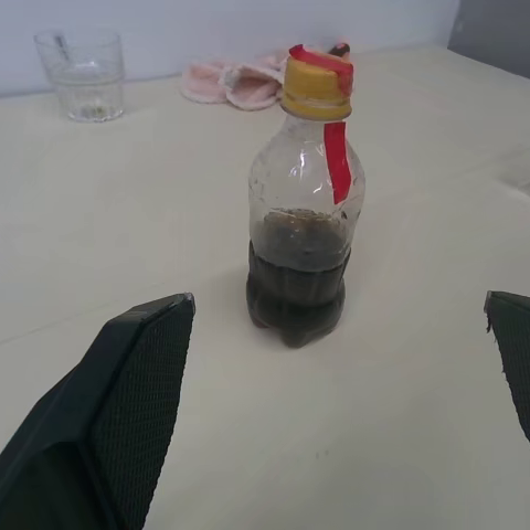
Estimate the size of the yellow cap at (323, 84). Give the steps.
Real size ≈ 2.8 cm
Opposite edges: (285, 79), (351, 88)
Size in the image = √((351 − 285)² + (88 − 79)²) = 67 px
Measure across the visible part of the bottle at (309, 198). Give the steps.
Real size ≈ 5.9 cm
Opposite edges: (249, 187), (360, 208)
Size in the image = √((360 − 249)² + (208 − 187)²) = 113 px
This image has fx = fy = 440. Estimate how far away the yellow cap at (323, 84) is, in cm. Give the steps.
Distance = focal length × real size ÷ size in the image = 440 × 2.8 ÷ 67 = 18.4 cm
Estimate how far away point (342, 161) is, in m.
0.198
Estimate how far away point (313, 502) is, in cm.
20.1
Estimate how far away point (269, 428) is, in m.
0.227
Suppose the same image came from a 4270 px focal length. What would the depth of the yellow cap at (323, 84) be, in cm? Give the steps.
Distance = focal length × real size ÷ size in the image = 4270 × 2.8 ÷ 67 = 178.4 cm
